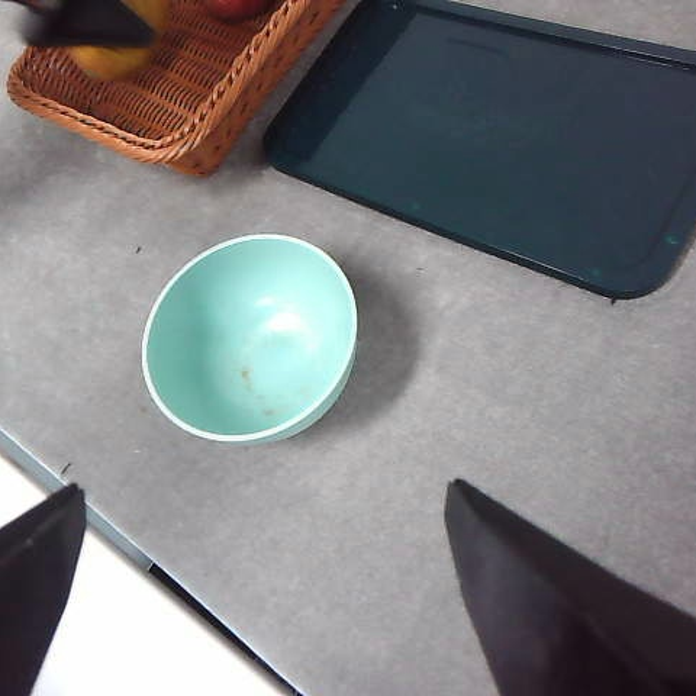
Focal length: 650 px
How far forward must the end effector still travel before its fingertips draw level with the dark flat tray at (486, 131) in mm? About 324 mm
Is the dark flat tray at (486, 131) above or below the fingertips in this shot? Above
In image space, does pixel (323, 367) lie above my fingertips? Yes
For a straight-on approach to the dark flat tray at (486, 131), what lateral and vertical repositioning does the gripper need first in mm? Right 137 mm / up 49 mm
